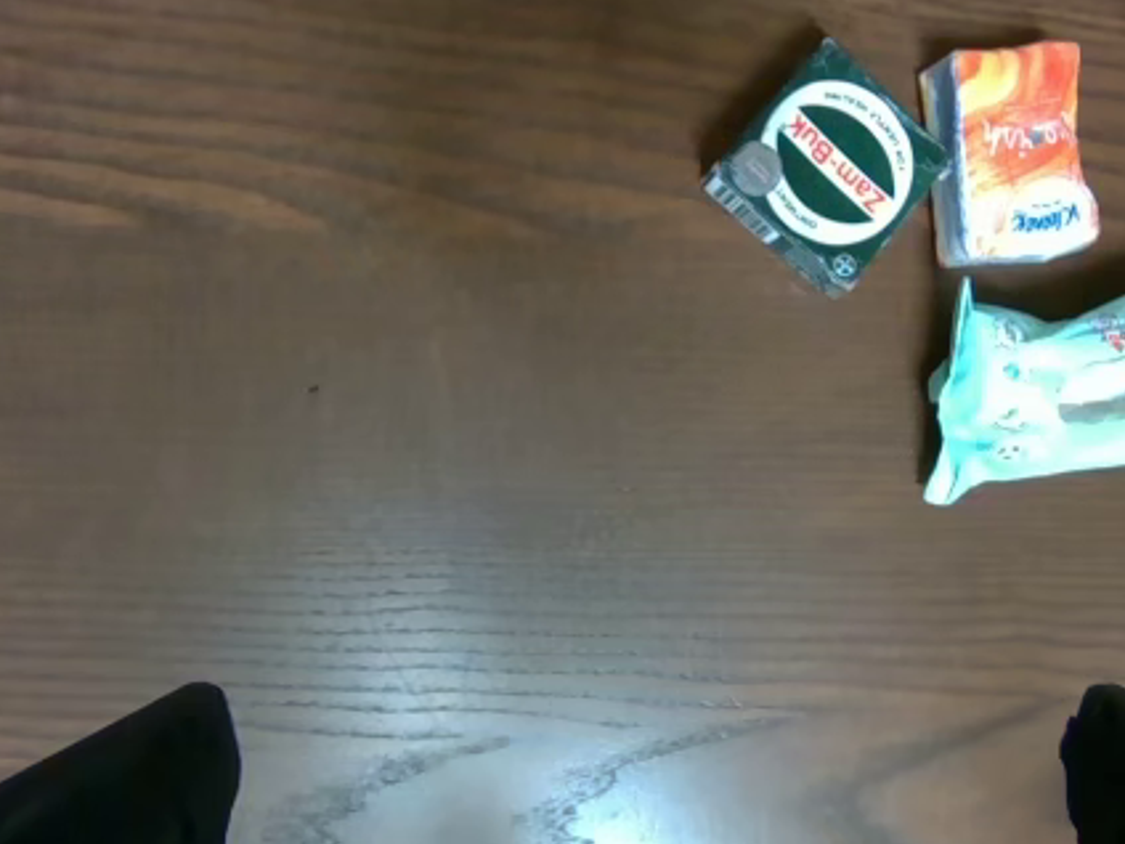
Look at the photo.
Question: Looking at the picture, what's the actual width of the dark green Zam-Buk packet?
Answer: 6.1 centimetres

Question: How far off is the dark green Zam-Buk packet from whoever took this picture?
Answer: 29.7 centimetres

